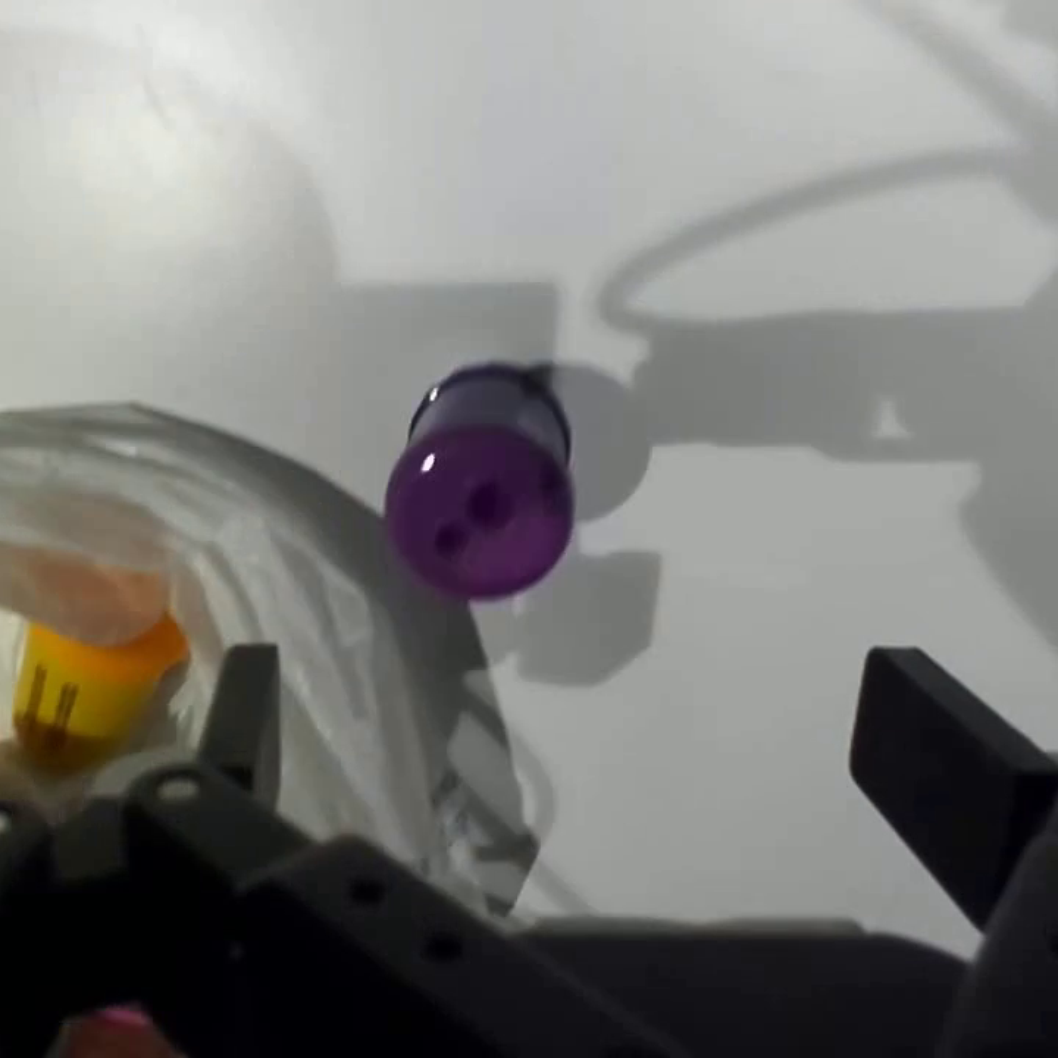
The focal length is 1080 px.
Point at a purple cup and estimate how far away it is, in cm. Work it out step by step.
Pixel: (478, 497)
Edge pixels: (388, 481), (570, 481)
Size in pixels = 570 − 388 = 182 px
True size ≈ 4.2 cm
Depth = focal length × true size ÷ size in pixels = 1080 × 4.2 ÷ 182 = 24.9 cm
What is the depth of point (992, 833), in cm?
12.6
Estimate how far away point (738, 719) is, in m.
0.330
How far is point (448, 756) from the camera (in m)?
0.350
